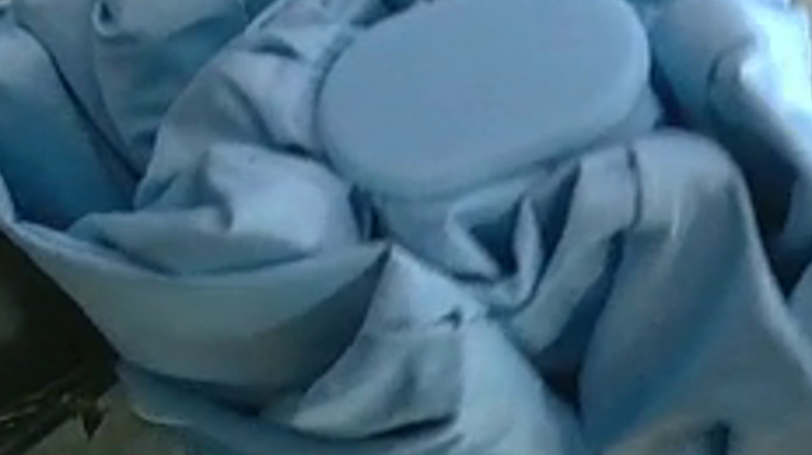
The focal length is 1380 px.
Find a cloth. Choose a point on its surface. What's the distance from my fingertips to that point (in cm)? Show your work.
Where the fingertips would meet: pixel (534, 378), depth: about 14.9 cm
Cloth: pixel (582, 393), depth: about 11.1 cm
Forward = object depth - fingertip depth = 11.1 - 14.9 = -3.8 cm
Right of the fingertips: about 0.4 cm
Down from the fingertips: about -0.4 cm
Distance = sqrt(forward^2 + right^2 + down^2) = sqrt((-3.8)^2 + 0.4^2 + (-0.4)^2) = 3.8 cm
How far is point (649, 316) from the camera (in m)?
0.106
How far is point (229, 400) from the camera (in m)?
0.112
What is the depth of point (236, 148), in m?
0.103
